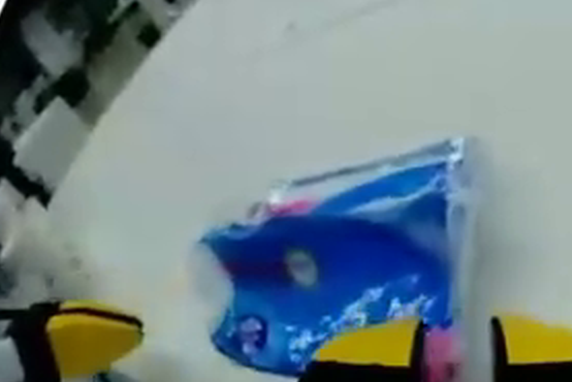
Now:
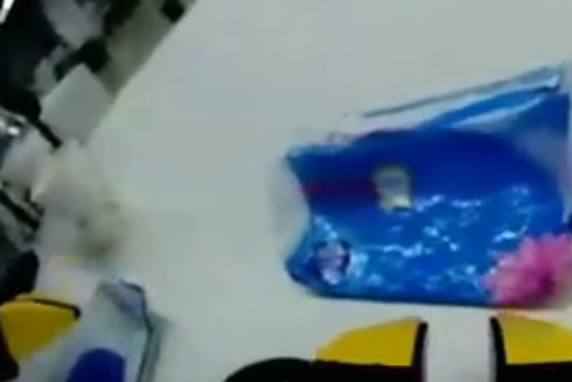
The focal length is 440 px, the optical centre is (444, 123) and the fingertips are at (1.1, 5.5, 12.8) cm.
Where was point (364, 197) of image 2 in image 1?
[278, 276]
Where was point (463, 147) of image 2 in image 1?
[358, 235]
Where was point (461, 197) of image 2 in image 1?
[361, 281]
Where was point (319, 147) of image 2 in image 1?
[236, 228]
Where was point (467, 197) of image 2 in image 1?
[367, 282]
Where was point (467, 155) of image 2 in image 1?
[363, 243]
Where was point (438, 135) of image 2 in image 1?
[335, 222]
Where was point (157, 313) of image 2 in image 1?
[118, 371]
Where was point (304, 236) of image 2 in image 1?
[227, 311]
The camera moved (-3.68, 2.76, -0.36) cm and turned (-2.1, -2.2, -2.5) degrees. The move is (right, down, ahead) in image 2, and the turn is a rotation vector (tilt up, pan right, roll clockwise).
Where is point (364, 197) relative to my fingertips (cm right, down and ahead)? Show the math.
Match in image 1: (278, 276)
Lens distortion: too large to triangulate
Depth ≈ 19.2 cm
Right of the camera = (x - centre x) · depth / focal length = (364 - 444) · 19.2 / 440 = -3.5 cm
Down from the camera = (y - centre y) · depth / focal length = (197 - 123) · 19.2 / 440 = 3.2 cm
From the fingertips = (right, down, depth) - fingertips = (-3.5, 3.2, 19.2) - (1.1, 5.5, 12.8) = (-4.6, -2.3, 6.4) cm
Is that point where the fingertips would close? no
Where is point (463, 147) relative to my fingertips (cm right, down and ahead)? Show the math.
Match in image 1: (358, 235)
Lens distortion: small
With the camera's turn undone = (358, 235) rotated by (2.1, 2.2, 2.5) degrees = (372, 214)
Parallax in x = 372 - 463 = -91 px
Pixels from centre = 372 - 444 = -72 px
Depth = (focal length · move right - pixels from centre · move ahead) / parallax = (440 · (-3.68) - (-72) · (-0.36)) / (-91) = (-1619.2 - 25.92) / (-91) = -1645.12 / (-91) = 18.1 cm
Right of the camera = (x - centre x) · depth / focal length = (463 - 444) · 18.1 / 440 = 0.8 cm
Down from the camera = (y - centre y) · depth / focal length = (147 - 123) · 18.1 / 440 = 1.0 cm
From the fingertips = (right, down, depth) - fingertips = (0.8, 1.0, 18.1) - (1.1, 5.5, 12.8) = (-0.3, -4.5, 5.3) cm
Is that point where the fingertips would close? no
